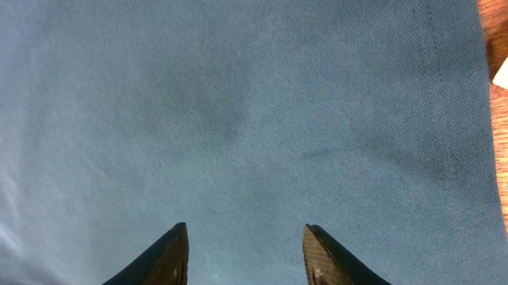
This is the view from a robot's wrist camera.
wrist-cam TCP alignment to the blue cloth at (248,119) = 0.1 inches left, 0.6 inches up.
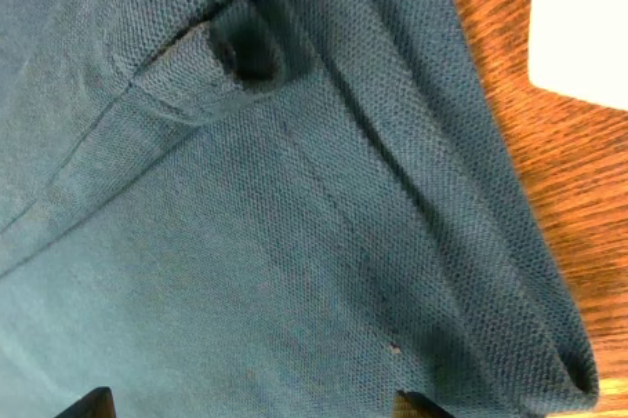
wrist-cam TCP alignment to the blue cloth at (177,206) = 1.0 inches left, 1.0 inches up.
